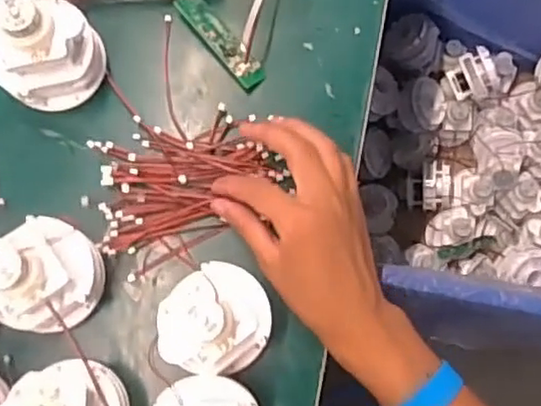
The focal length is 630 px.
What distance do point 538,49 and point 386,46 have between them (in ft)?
0.693

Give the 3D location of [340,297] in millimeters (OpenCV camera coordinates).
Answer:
(45, 61, 394)

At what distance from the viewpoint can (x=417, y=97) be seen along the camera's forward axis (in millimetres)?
835

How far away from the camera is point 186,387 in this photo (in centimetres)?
37.1

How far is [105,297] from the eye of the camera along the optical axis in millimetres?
440

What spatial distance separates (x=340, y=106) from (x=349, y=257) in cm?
12.5

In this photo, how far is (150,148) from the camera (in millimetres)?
457

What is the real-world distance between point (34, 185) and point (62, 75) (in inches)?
3.34

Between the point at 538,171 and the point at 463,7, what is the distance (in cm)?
24.8

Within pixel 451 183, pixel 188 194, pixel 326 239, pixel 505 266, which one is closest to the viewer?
pixel 326 239

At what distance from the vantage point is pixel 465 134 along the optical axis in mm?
903

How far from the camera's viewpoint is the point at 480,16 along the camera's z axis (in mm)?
841

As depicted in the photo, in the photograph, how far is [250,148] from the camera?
0.453 metres

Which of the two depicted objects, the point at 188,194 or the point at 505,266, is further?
the point at 505,266

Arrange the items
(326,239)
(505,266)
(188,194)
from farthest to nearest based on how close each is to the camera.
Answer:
1. (505,266)
2. (188,194)
3. (326,239)

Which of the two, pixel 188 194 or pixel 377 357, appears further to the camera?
pixel 188 194

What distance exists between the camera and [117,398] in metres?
0.397

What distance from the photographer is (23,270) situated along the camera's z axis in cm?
36.8

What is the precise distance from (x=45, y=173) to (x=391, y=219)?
20.79 inches

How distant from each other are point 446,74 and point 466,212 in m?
0.194

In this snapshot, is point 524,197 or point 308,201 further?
point 524,197

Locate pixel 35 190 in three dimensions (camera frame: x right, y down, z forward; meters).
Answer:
(-0.168, -0.008, 0.464)

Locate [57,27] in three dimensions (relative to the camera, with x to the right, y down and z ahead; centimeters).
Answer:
(-13.3, -11.0, 41.3)
